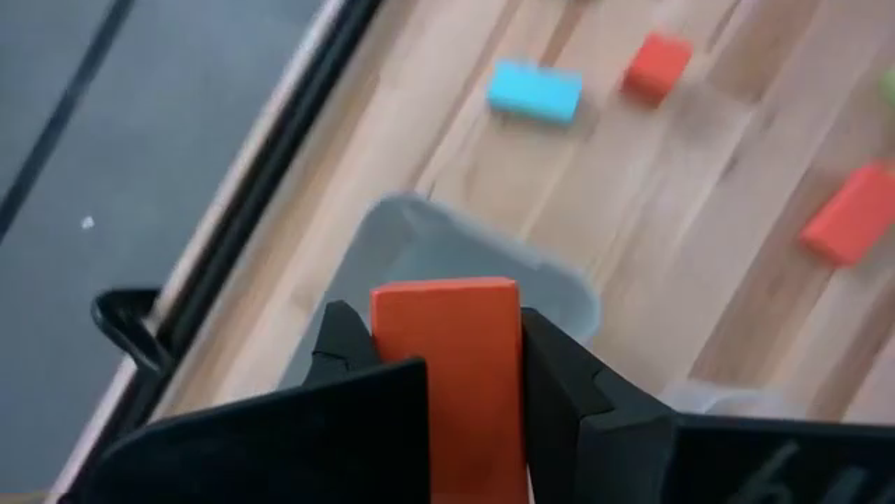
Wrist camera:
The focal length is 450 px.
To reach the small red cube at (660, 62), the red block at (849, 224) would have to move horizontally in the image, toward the left.
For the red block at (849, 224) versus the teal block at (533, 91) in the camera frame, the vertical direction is down.
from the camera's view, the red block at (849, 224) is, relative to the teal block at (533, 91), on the right.
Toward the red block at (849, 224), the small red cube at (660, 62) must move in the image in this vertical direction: down.
